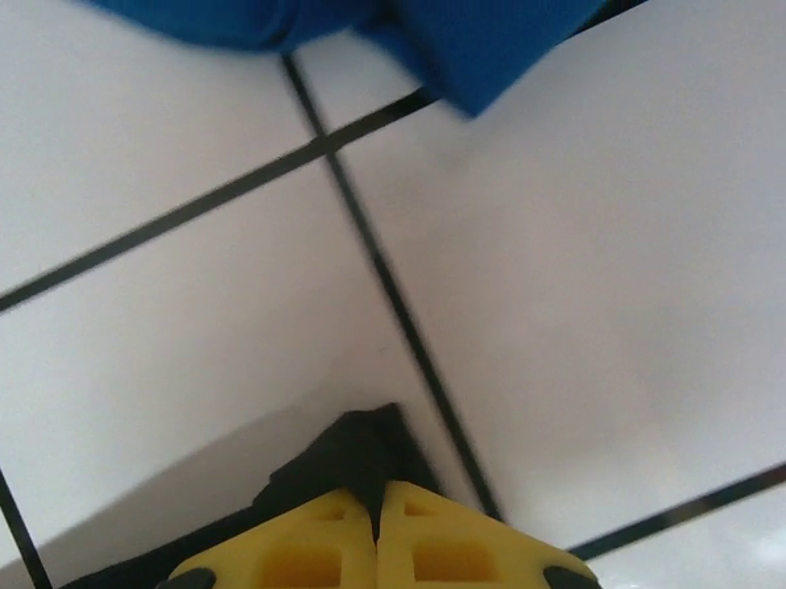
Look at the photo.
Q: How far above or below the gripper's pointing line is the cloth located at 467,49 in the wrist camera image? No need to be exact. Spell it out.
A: seven centimetres up
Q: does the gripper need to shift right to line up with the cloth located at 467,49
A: yes
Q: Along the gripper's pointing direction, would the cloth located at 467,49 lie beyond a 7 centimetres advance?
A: no
